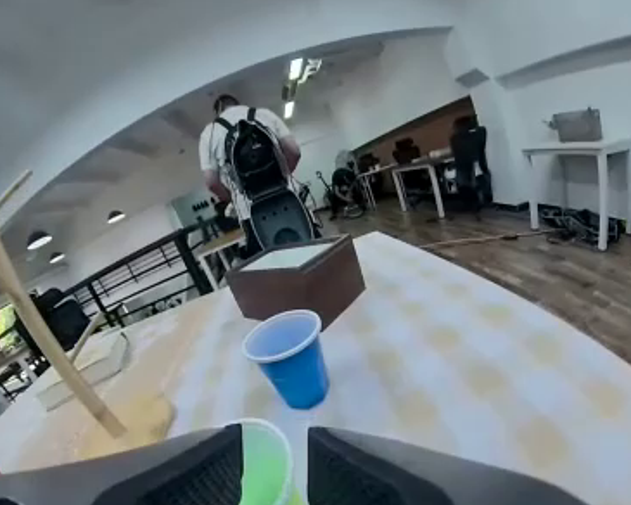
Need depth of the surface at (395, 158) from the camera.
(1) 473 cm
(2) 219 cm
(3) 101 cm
1
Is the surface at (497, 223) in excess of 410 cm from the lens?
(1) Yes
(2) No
2
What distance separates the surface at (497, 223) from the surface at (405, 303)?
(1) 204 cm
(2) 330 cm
2
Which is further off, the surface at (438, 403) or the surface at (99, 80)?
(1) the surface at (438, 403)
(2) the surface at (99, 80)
2
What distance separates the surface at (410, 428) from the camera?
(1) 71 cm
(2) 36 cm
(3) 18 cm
3
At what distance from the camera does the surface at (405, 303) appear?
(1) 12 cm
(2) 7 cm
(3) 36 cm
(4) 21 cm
3
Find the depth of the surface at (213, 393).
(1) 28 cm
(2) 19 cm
1
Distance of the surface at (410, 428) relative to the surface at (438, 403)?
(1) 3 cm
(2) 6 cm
1
